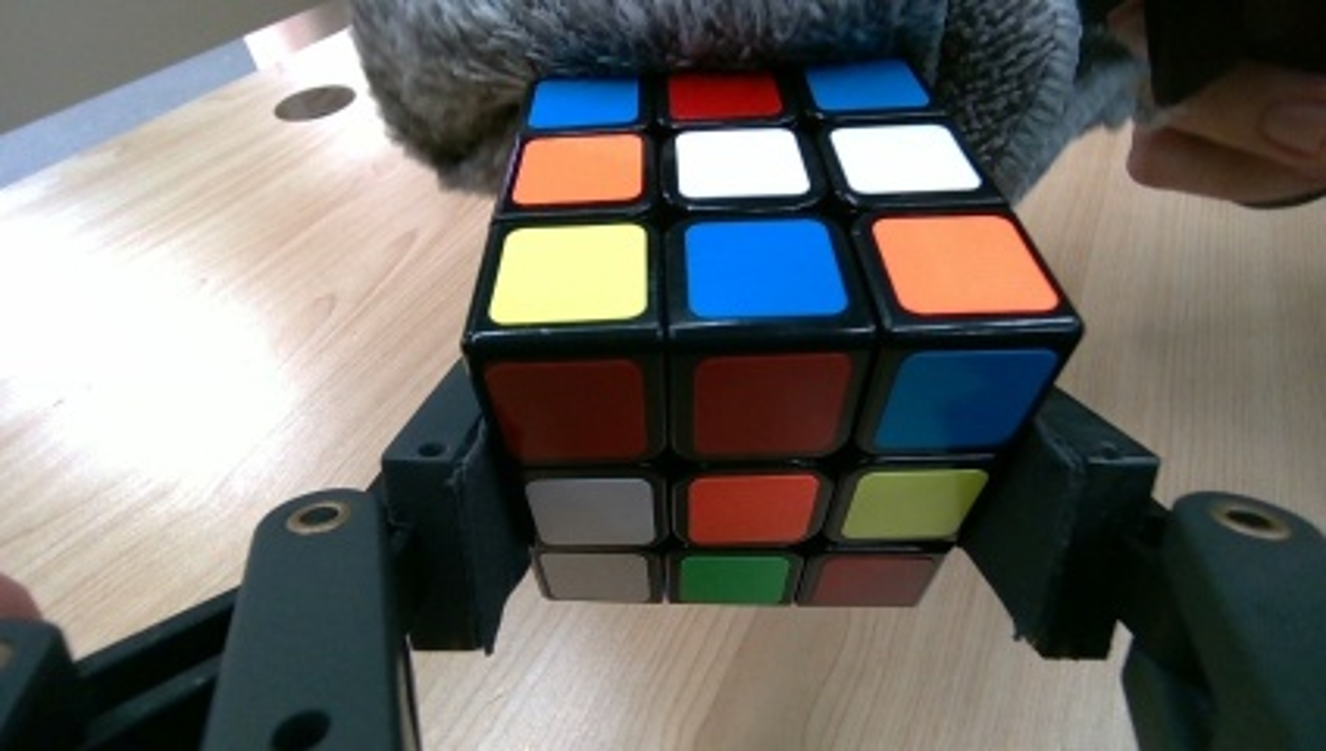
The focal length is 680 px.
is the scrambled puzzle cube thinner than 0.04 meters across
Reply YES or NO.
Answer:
NO.
